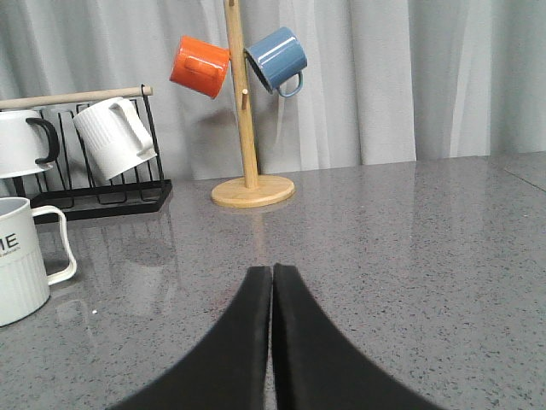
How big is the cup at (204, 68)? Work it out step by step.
Actual size ≈ 7.2 cm
Edge pixels: (175, 58), (225, 75)
Size in the image = √((225 − 175)² + (75 − 58)²) = 53 px
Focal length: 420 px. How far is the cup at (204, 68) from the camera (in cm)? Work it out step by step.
Distance from the camera = focal length × actual size / size in the image = 420 × 7.2 / 53 = 57.1 cm
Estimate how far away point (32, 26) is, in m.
0.726
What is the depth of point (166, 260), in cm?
46.7
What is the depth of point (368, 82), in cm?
72.1
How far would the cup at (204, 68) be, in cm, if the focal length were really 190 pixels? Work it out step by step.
Distance from the camera = focal length × actual size / size in the image = 190 × 7.2 / 53 = 25.8 cm
